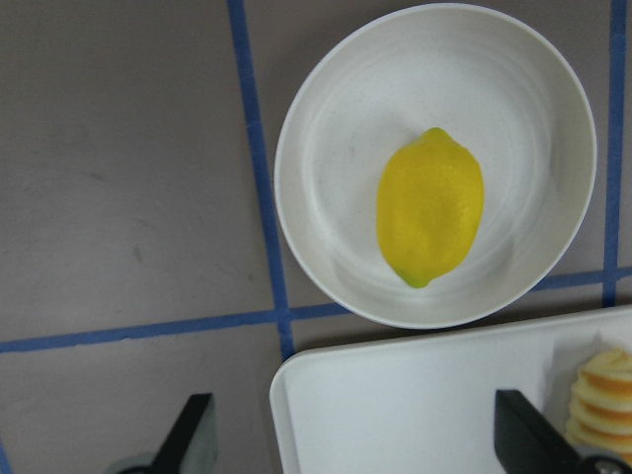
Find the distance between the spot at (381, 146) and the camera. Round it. Roughly 30cm.
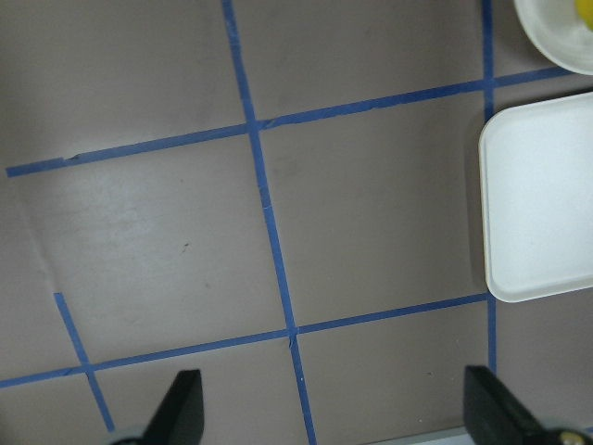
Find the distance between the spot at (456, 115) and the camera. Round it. Roughly 43cm.
